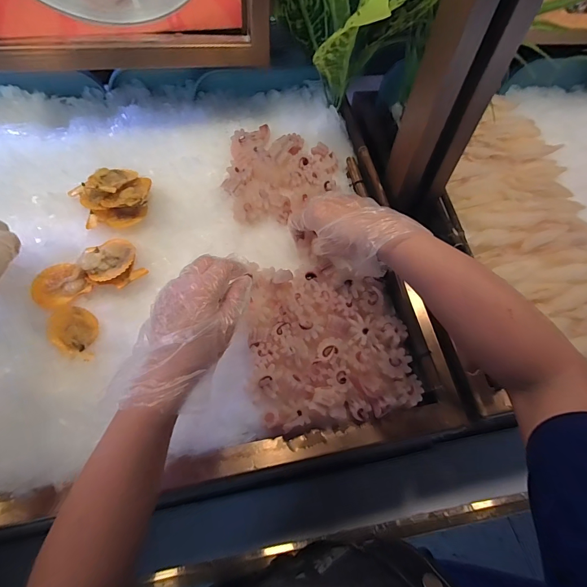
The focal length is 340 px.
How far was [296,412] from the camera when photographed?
1.275ft

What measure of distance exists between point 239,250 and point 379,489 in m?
0.433

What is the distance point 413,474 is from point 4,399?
0.559 meters

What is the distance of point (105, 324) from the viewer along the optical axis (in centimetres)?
41.2

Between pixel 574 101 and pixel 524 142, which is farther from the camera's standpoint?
pixel 574 101

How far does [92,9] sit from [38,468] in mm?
516

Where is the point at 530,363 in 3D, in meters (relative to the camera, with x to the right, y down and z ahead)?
(0.198, 0.058, 0.286)

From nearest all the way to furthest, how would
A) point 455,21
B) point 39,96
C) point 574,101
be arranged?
point 455,21, point 39,96, point 574,101

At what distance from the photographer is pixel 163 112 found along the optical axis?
53.5cm

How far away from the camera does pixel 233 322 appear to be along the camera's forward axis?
12.53 inches

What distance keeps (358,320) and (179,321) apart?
22.9 centimetres

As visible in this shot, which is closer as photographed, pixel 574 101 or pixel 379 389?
pixel 379 389

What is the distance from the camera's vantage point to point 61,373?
38.7cm

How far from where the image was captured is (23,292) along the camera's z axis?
412 mm

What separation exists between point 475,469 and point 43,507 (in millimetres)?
553

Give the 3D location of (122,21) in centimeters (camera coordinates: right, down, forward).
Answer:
(-20.8, -33.2, 41.8)

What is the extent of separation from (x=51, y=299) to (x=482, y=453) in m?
0.627

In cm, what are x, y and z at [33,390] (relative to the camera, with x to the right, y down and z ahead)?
(-28.6, 10.7, 37.7)

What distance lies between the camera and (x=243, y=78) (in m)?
0.551

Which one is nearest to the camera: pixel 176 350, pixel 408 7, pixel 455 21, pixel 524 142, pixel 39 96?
pixel 176 350

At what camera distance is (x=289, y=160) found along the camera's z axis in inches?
19.81

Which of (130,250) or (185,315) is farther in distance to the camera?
(130,250)

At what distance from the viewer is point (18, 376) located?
0.380m
